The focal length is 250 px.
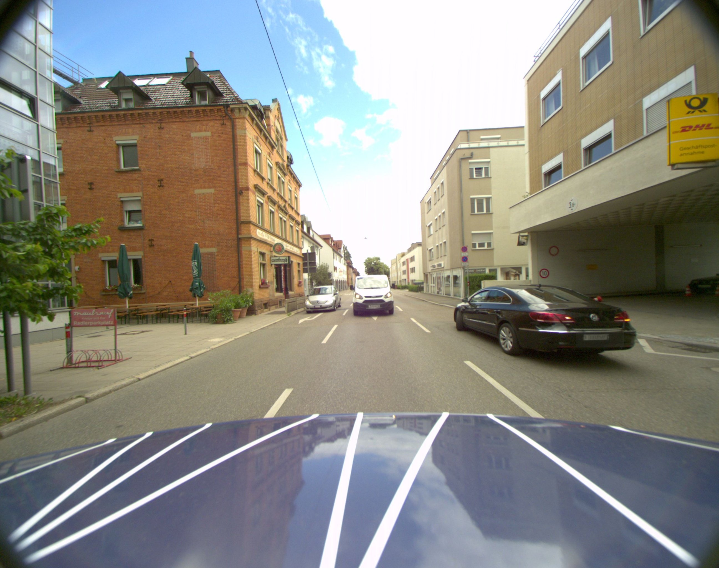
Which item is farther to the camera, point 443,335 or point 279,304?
point 279,304

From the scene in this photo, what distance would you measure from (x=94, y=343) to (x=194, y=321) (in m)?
4.39

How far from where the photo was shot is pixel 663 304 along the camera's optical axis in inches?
444

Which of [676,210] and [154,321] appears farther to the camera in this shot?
[154,321]

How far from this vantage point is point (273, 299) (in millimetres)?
16678

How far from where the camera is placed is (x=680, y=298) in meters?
12.5

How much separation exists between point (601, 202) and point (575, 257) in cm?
656

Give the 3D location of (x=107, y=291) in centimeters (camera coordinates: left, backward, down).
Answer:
(1406, -1400, 26)

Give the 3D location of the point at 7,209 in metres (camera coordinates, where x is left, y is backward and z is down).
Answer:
(4.65, -3.33, -1.02)

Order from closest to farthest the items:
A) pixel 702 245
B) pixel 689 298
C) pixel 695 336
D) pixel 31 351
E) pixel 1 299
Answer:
pixel 1 299, pixel 695 336, pixel 31 351, pixel 689 298, pixel 702 245

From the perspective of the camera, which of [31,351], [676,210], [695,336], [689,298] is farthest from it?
[689,298]

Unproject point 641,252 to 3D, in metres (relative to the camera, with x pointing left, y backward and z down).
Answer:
(-16.08, -14.49, -1.97)

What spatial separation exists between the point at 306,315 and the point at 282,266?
631 cm

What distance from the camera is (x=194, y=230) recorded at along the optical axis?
13.9 meters

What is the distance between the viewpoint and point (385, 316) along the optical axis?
12.7 meters

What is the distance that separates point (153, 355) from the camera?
6725 millimetres

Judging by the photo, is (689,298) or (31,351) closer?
(31,351)

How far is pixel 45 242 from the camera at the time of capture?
3.74m

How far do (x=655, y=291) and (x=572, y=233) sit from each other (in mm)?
5815

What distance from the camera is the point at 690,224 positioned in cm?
1398

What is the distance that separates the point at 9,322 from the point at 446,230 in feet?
78.0

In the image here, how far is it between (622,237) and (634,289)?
3.05m

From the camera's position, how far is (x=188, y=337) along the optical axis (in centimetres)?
908
